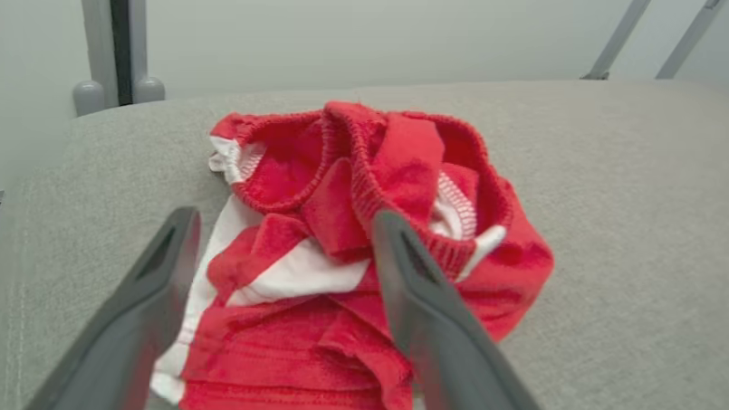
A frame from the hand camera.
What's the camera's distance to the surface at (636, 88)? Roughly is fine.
0.60 metres
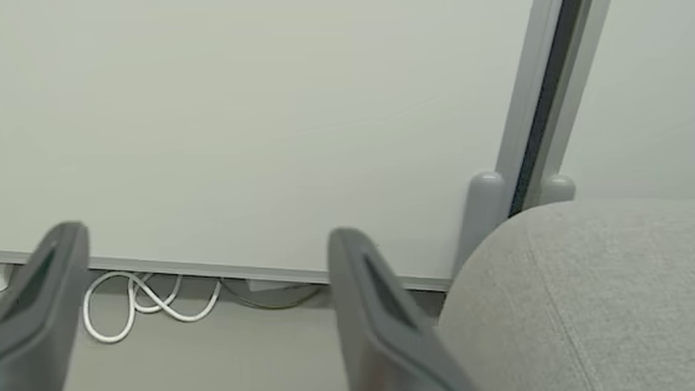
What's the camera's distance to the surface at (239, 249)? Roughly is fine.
0.82 metres
